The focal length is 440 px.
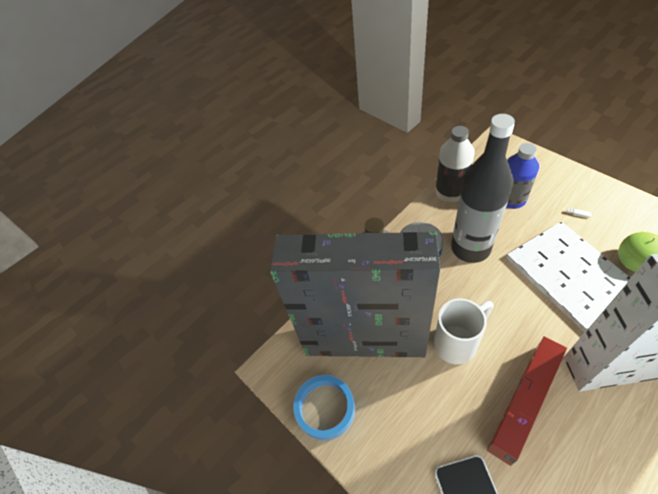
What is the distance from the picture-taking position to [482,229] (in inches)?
29.33

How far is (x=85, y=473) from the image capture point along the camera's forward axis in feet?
2.01

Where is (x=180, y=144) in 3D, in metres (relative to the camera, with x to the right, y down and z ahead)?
(-0.733, -0.505, 2.172)

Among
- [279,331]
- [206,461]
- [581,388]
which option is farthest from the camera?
[206,461]

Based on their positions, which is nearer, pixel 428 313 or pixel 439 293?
pixel 428 313

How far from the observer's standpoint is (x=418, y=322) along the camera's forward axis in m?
0.63

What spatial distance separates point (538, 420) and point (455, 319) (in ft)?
0.62

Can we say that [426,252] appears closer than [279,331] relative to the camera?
Yes

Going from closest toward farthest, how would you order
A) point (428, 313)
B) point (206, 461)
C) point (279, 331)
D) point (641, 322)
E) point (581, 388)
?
point (641, 322) → point (428, 313) → point (581, 388) → point (279, 331) → point (206, 461)

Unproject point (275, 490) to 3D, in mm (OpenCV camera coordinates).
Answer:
(-150, 687, 1244)

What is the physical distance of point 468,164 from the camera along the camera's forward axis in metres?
0.84

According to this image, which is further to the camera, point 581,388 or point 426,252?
point 581,388

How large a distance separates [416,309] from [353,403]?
19.8 cm

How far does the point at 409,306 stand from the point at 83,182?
200.8 centimetres

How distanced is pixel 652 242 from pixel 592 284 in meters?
0.11

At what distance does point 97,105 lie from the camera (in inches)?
96.44

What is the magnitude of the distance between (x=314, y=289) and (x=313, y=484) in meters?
0.91

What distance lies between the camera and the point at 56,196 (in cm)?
205.9

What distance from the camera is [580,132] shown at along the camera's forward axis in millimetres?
1907

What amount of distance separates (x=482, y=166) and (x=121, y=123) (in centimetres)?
219.4

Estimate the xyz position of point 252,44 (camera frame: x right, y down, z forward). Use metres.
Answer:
(-0.456, -1.214, 2.635)

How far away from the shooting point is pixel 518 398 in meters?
0.64

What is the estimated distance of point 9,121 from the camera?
2339 mm
